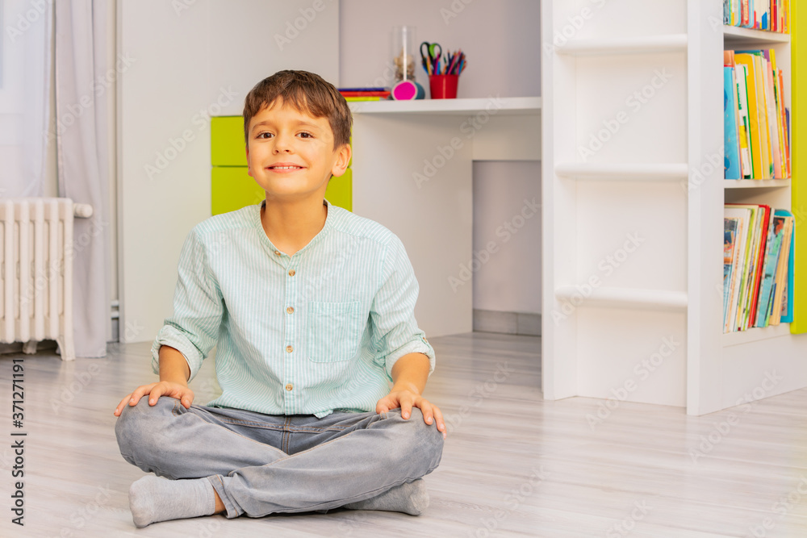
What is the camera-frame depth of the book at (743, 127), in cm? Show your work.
Opposite edges: (739, 64), (747, 178)
Real size across the line of sight ≈ 24.5 cm
Apparent size = sqrt((747 - 739)^2 + (178 - 64)^2) = 114 px
Focal length ≈ 970 px
Depth = focal length * real size / apparent size = 970 * 24.5 / 114 = 208.5 cm
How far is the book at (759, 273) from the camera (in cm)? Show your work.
Opposite edges: (765, 204), (753, 325)
Real size across the line of sight ≈ 26.9 cm
Apparent size = sqrt((765 - 753)^2 + (325 - 204)^2) = 122 px
Depth = focal length * real size / apparent size = 970 * 26.9 / 122 = 213.9 cm
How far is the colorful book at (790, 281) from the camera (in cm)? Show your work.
Opposite edges: (783, 209), (789, 323)
Real size across the line of sight ≈ 26.2 cm
Apparent size = sqrt((789 - 783)^2 + (323 - 209)^2) = 114 px
Depth = focal length * real size / apparent size = 970 * 26.2 / 114 = 222.9 cm
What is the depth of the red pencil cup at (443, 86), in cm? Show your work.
Opposite edges: (429, 86), (457, 86)
Real size across the line of sight ≈ 8.6 cm
Apparent size = 457 - 429 = 28 px
Depth = focal length * real size / apparent size = 970 * 8.6 / 28 = 297.9 cm
